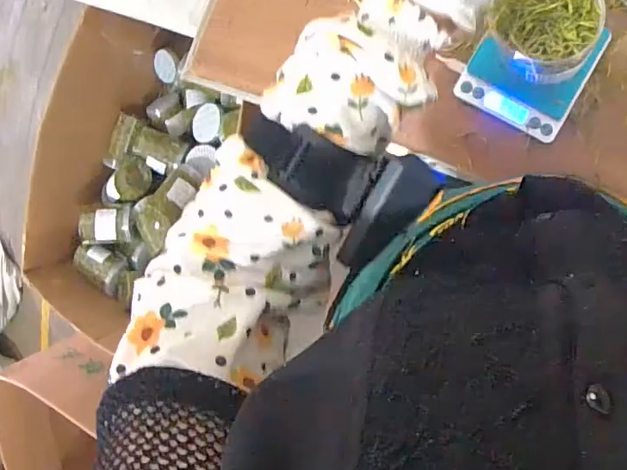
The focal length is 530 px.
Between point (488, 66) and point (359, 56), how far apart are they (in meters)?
0.258

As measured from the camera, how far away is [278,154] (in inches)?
10.58

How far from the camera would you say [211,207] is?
0.275 metres

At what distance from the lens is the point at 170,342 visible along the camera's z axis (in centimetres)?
24.5

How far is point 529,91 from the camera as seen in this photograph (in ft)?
1.457

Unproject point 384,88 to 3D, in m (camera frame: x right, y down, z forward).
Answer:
(0.031, -0.071, 0.251)

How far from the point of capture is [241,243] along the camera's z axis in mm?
269

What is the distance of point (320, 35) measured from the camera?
0.259 metres

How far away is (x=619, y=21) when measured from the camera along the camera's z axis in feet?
1.358

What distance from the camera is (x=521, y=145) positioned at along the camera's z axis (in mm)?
460

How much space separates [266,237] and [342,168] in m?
0.053

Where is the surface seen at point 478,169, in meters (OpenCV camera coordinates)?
(0.155, -0.063, 0.484)

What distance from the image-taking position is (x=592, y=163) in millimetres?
434

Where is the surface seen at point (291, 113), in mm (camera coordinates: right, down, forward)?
(-14, -60, 265)
